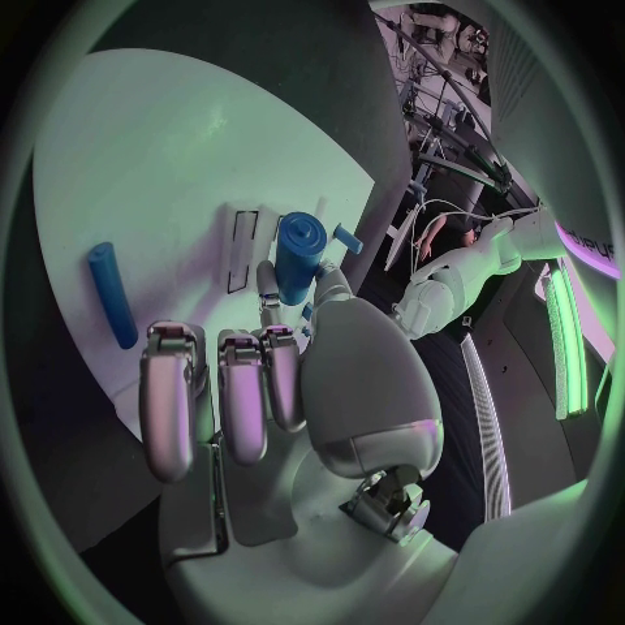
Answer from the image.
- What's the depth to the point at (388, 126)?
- approximately 8.5 inches
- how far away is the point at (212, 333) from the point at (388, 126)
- approximately 14.1 inches
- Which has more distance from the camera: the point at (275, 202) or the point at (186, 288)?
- the point at (275, 202)
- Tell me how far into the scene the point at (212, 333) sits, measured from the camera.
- approximately 6.1 inches
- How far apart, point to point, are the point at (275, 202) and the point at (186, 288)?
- approximately 3.5 inches
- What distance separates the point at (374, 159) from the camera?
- approximately 9.5 inches
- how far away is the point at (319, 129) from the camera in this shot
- approximately 5.0 inches
